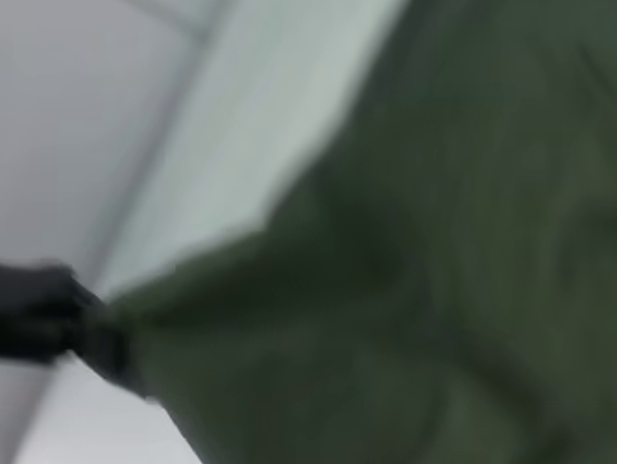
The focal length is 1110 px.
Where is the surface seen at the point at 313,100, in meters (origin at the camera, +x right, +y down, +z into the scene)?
(0.003, -0.087, 0.736)

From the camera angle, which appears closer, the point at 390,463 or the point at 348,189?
the point at 390,463

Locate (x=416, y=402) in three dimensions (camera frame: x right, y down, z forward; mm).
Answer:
(46, 72, 479)

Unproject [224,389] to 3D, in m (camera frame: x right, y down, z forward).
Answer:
(-0.040, 0.074, 0.531)

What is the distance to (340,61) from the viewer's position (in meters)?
0.724

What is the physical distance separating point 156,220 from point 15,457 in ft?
0.752

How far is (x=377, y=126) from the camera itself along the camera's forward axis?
0.609 m

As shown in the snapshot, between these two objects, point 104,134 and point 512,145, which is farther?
point 104,134

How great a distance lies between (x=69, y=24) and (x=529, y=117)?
1.653 ft

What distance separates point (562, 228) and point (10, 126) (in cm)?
55.9

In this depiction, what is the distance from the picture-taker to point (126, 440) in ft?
2.484

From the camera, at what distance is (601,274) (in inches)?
16.69

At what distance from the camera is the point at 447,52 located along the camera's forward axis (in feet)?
1.903

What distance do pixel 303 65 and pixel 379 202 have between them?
236 mm

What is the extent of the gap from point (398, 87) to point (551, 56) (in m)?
0.124

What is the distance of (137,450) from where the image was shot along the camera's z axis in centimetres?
73.5

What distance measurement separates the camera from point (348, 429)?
0.497m

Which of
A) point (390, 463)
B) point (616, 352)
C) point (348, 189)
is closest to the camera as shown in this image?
point (616, 352)

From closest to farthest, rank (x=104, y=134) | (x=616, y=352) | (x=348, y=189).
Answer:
(x=616, y=352)
(x=348, y=189)
(x=104, y=134)

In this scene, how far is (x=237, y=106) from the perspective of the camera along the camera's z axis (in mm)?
855

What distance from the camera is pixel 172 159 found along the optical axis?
0.932 meters

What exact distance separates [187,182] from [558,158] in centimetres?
45.2

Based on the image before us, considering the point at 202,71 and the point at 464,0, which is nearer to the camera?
the point at 464,0
